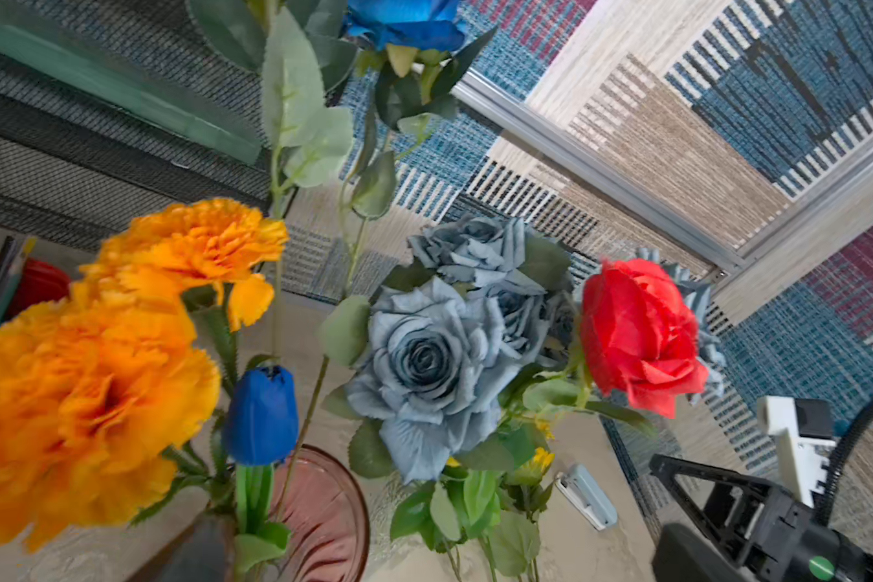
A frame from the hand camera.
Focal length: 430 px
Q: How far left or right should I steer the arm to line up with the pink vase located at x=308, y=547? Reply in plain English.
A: Seen from the wrist camera, the pink vase located at x=308, y=547 is offset from the fingertips by 0.096 m to the left.
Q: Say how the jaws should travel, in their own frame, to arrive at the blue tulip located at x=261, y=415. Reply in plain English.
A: In gripper coordinates, the offset from the fingertips to the blue tulip located at x=261, y=415 is 0.082 m to the left, 0.038 m down and 0.083 m forward.
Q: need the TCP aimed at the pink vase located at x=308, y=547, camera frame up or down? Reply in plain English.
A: From the wrist cam's viewpoint, getting the tool on the pink vase located at x=308, y=547 means going down.
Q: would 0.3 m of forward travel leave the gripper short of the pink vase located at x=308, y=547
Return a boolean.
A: false
